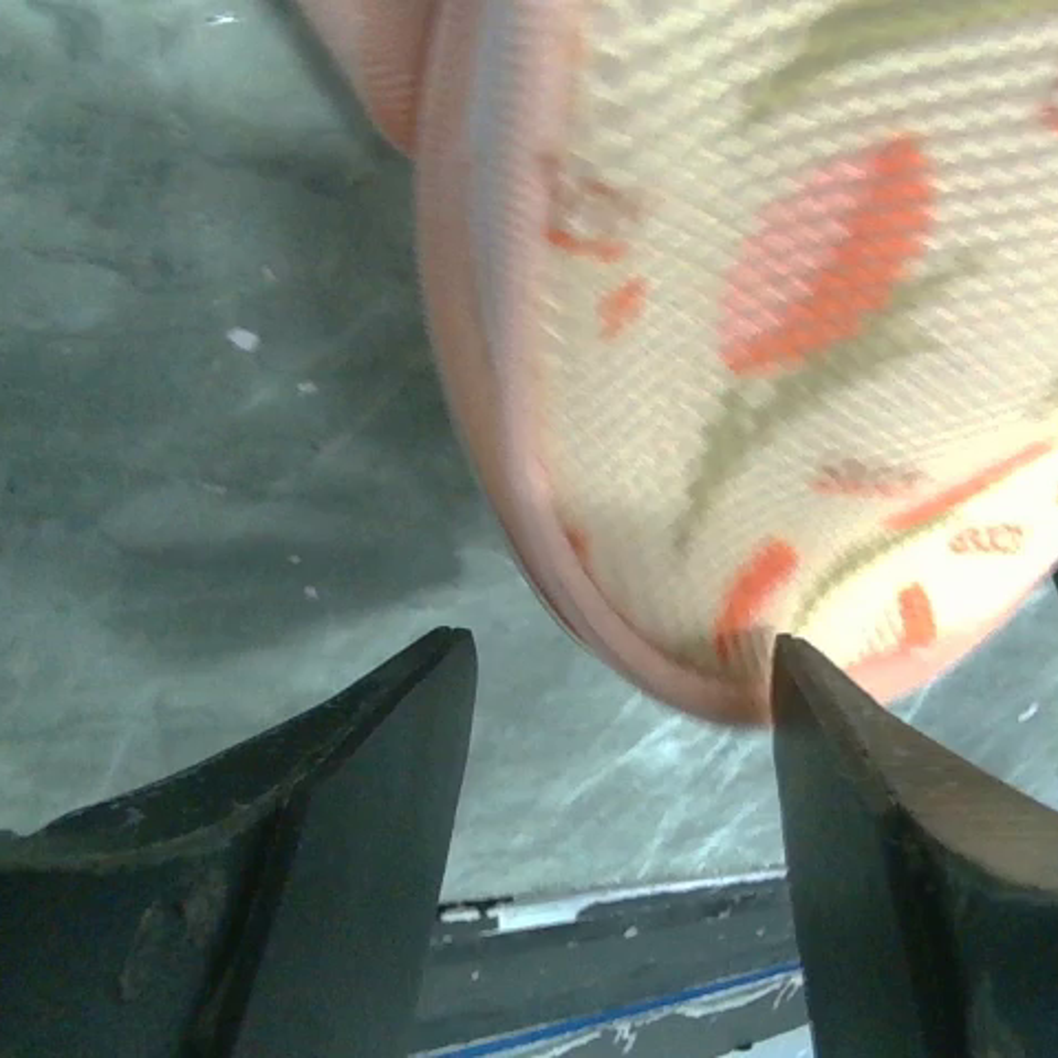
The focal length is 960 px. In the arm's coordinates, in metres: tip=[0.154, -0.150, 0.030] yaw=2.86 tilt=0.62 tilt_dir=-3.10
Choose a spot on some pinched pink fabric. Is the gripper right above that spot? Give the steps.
Pinched pink fabric: pixel (873, 254)
Where the gripper would land: (621, 646)
Error right in the picture ~ 0.020 m
Error up in the picture ~ 0.067 m
Picture right, in the arm's axes = (cos(yaw), sin(yaw)) = (cos(2.86), sin(2.86)) = (-0.961, 0.278)
Picture up, in the arm's axes = (-sin(yaw), cos(yaw)) = (-0.278, -0.961)
Move = error right * picture right + error up * picture up = 0.020 * (-0.961, 0.278) + 0.067 * (-0.278, -0.961) = (-0.038, -0.059) m
Target = tip + move = (0.154, -0.150) + (-0.038, -0.059) = (0.116, -0.209) m
Length of the move = sqrt((-0.038)**2 + (-0.059)**2) = 0.070 m
Lined up (within 0.02 m)? 0.070 >= 0.02, so no
